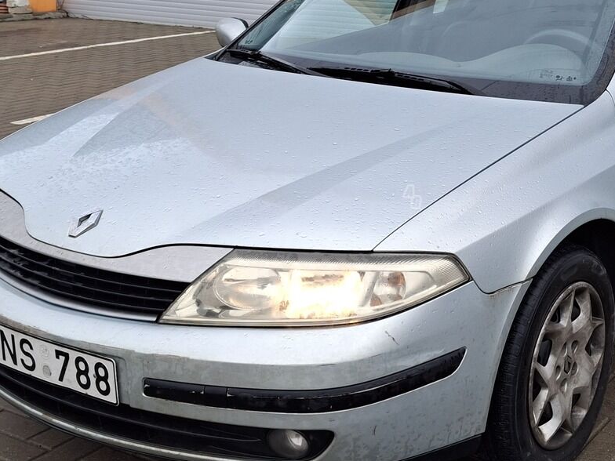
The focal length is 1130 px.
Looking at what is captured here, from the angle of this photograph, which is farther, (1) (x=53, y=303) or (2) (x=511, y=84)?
(2) (x=511, y=84)

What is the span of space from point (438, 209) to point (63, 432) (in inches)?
46.0

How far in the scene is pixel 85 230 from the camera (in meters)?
2.91

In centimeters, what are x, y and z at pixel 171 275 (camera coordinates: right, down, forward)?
(-32, 11, 274)

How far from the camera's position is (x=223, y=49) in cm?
444

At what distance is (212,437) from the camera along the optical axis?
9.00ft

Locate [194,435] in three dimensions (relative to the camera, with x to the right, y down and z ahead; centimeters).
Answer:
(-27, 49, 276)

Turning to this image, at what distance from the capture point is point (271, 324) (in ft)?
8.73

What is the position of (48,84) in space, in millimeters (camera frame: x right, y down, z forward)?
(-2298, -1309, 10335)

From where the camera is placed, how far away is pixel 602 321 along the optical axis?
3.32 metres

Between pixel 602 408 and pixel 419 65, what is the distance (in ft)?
4.23

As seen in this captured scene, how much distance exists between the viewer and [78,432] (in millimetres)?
2942

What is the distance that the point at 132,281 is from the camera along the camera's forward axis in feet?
9.17

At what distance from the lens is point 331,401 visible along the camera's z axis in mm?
2624

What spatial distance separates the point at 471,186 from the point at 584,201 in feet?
1.33

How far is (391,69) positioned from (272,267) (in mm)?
1269

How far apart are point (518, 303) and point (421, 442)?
1.43 feet

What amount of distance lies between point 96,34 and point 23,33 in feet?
2.84

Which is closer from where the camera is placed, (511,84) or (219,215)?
(219,215)

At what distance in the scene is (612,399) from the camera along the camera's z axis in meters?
3.76
